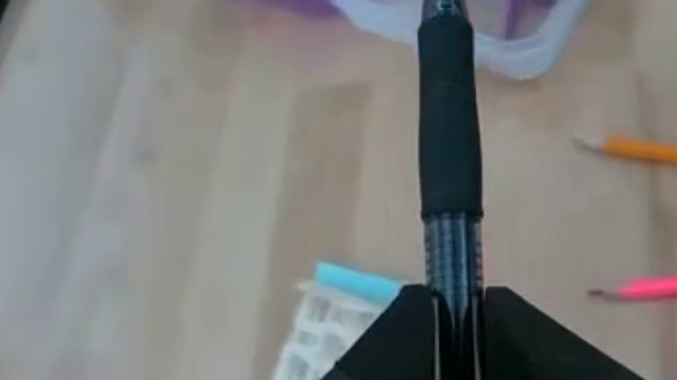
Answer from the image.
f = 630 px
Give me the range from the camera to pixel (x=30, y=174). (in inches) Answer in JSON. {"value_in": 17.9}
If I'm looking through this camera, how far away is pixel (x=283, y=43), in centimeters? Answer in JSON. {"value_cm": 40.0}
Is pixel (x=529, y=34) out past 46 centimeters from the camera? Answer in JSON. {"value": false}
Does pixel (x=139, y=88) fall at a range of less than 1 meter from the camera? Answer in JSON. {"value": true}
